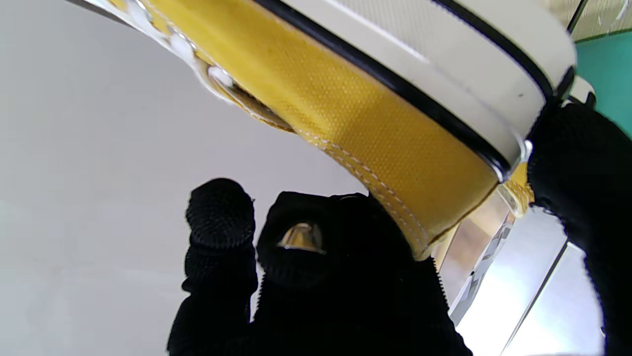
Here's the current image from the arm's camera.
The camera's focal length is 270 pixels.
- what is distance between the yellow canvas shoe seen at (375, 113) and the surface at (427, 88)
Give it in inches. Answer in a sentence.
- Between the yellow canvas shoe seen at (375, 113) and the surface at (427, 88), the distance is 0.5 in.
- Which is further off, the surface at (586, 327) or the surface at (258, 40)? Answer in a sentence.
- Between the surface at (586, 327) and the surface at (258, 40), the more distant from the lens is the surface at (586, 327).
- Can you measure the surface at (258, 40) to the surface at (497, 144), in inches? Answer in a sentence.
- Going straight from the surface at (258, 40) to the surface at (497, 144) covers 2.4 in.
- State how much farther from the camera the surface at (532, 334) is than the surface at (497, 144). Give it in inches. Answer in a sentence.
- The depth gap between the surface at (497, 144) and the farther surface at (532, 334) is 96.7 in.
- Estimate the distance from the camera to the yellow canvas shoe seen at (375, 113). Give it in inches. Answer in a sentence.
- In camera coordinates, the yellow canvas shoe seen at (375, 113) has a depth of 2.5 in.
